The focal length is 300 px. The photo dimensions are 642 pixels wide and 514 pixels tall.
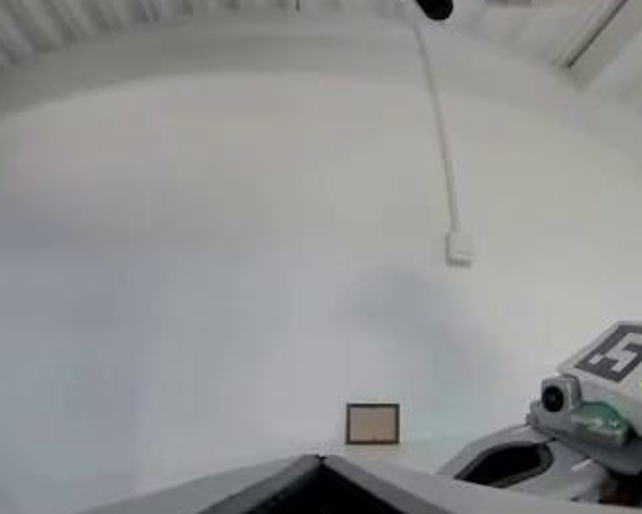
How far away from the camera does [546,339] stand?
2.990 feet

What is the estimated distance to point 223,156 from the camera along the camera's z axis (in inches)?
42.75

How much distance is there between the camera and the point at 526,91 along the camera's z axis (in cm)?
136.5

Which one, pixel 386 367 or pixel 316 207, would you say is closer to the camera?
pixel 386 367

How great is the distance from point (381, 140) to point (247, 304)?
0.798m

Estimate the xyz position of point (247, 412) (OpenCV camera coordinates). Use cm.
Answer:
(-22.2, 45.6, 78.3)

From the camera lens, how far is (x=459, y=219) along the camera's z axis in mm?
1045

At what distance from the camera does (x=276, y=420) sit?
2.558 ft

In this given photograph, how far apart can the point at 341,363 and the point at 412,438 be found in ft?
1.070

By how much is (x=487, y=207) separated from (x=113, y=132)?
1.577 meters

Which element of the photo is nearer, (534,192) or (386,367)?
(386,367)

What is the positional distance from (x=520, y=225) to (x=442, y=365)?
2.159 ft

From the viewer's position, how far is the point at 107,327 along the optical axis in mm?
852

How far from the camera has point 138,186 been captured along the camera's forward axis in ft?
3.402

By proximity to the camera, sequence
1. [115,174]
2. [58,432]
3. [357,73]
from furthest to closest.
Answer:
[357,73], [115,174], [58,432]

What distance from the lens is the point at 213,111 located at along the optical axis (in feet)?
3.829

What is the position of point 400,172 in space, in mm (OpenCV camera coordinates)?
(295, -322, 1096)

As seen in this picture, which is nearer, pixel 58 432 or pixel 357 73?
pixel 58 432

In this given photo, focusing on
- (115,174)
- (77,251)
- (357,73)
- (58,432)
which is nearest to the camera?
(58,432)

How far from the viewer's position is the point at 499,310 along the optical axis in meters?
0.937

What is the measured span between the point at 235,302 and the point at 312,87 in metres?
0.959

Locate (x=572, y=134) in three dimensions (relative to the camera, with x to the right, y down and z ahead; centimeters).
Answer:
(132.1, -70.7, 129.5)

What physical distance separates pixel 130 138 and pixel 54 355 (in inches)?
35.71
